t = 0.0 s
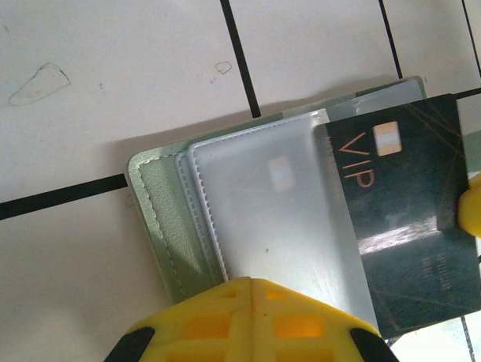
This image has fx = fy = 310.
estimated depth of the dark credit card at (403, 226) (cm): 11.1
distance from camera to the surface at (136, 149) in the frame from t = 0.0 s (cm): 9.2
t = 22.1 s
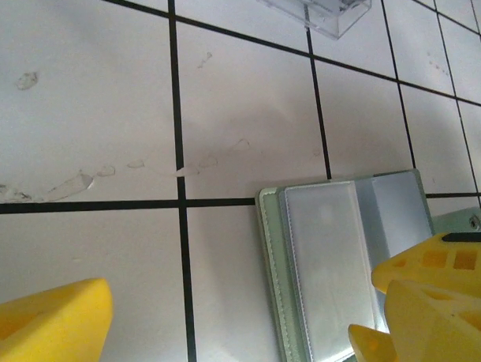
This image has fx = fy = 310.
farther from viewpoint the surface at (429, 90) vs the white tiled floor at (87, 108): surface at (429, 90)
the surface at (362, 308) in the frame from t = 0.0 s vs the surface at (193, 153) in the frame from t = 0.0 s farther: surface at (362, 308) in the frame from t = 0.0 s
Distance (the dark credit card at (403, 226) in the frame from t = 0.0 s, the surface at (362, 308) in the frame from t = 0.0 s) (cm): 3.4
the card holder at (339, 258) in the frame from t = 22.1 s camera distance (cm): 17.7
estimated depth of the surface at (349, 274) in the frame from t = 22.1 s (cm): 17.8
